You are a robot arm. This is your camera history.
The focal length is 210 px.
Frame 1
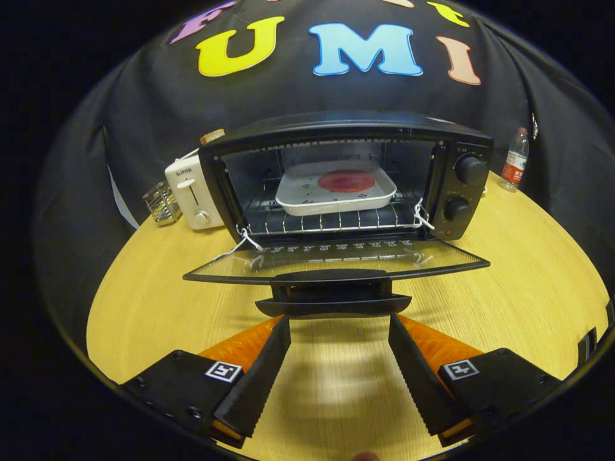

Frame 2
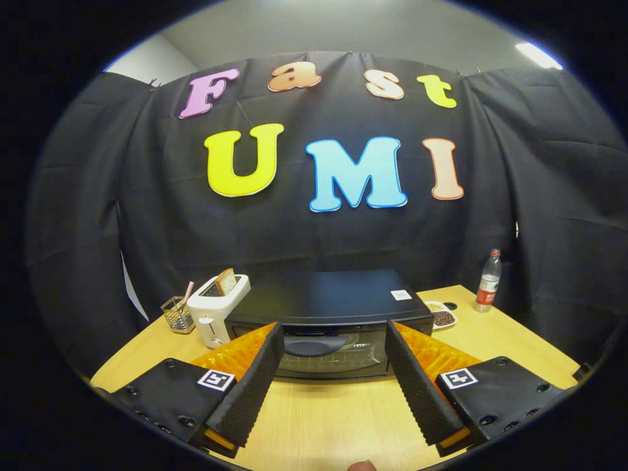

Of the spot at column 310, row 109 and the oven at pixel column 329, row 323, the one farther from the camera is the spot at column 310, row 109.
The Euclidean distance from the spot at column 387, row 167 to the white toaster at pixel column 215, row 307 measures 77.4 cm.
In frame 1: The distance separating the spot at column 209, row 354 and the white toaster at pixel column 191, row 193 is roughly 33.0 cm.
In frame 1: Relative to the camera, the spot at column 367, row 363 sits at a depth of 15.8 cm.
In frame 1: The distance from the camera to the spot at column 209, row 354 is 8.6 cm.
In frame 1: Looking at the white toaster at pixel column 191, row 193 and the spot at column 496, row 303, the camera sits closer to the spot at column 496, row 303.
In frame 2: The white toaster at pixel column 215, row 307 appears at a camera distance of 41.4 cm.
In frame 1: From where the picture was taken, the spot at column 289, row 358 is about 17.6 cm away.
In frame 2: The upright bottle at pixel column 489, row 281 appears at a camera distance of 45.0 cm.
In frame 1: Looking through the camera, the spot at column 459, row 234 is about 24.8 cm away.
